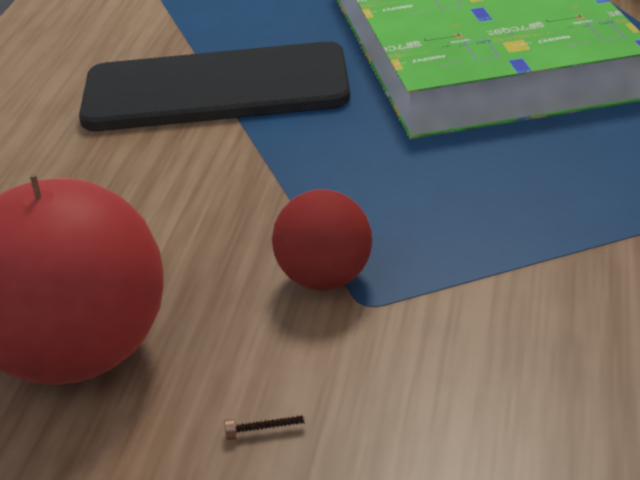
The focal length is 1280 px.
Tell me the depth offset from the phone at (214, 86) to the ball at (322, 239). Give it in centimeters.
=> Something like -17.8 cm.
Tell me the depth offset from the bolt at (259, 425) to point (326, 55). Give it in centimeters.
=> Something like 24.7 cm.
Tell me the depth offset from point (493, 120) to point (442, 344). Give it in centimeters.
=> Something like -14.5 cm.
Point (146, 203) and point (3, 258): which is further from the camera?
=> Point (146, 203) is further.
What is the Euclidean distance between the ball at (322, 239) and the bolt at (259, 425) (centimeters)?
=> 8.7 cm or so.
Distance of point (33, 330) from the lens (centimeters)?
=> Maybe 46.7 cm.
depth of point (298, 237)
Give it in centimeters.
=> 52.5 cm or so.
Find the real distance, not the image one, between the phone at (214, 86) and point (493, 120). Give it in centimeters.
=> Just about 15.5 cm.
